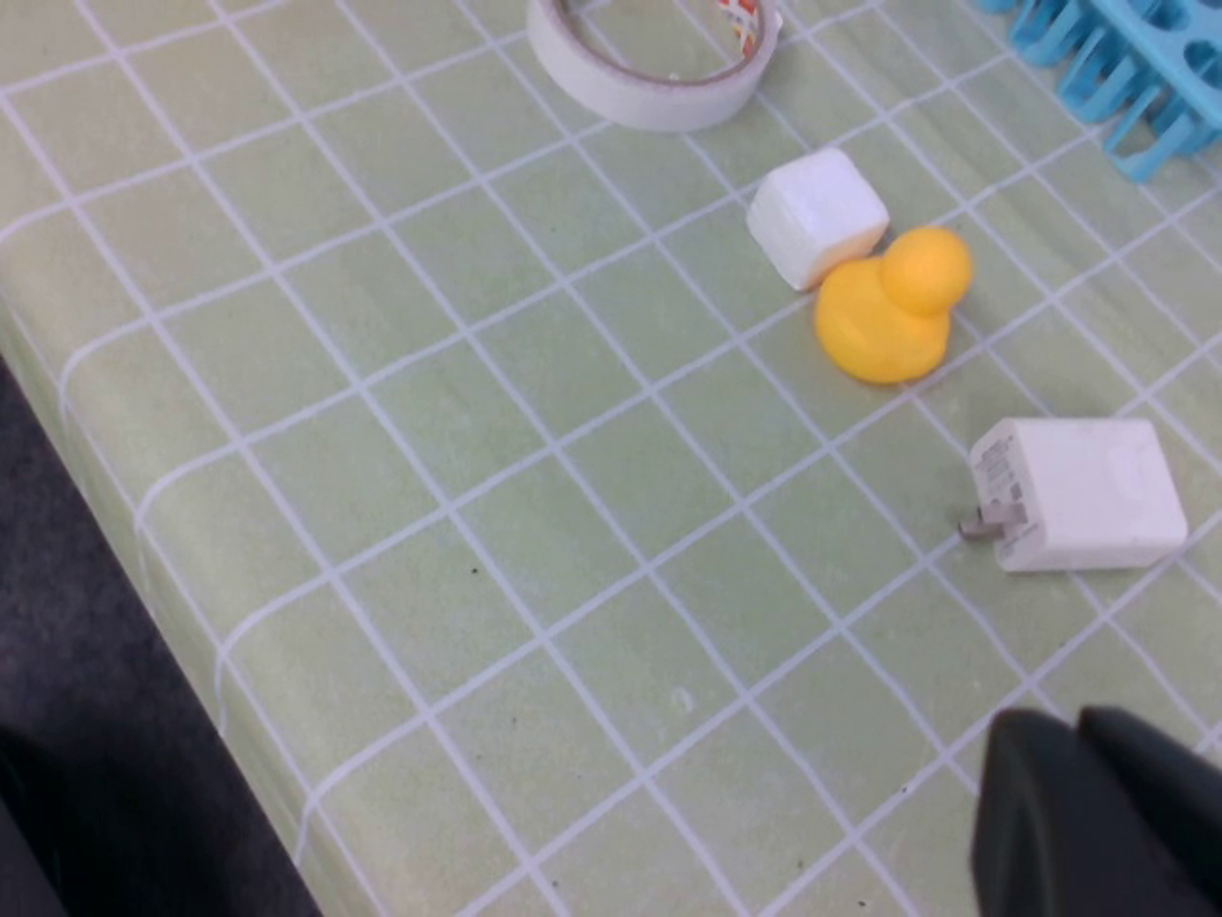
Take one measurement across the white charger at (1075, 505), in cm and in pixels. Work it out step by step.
True span ≈ 5.0 cm
Edges: (1075, 419), (1075, 570)
Span in pixels = 570 - 419 = 151 px
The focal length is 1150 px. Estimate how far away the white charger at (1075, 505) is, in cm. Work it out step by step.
Depth = focal length × true span / span in pixels = 1150 × 5.0 / 151 = 38.1 cm
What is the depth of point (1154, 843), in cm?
8.7
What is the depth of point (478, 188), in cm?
40.9
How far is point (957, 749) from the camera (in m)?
0.36
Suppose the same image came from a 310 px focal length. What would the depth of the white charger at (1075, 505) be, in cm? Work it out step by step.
Depth = focal length × true span / span in pixels = 310 × 5.0 / 151 = 10.3 cm
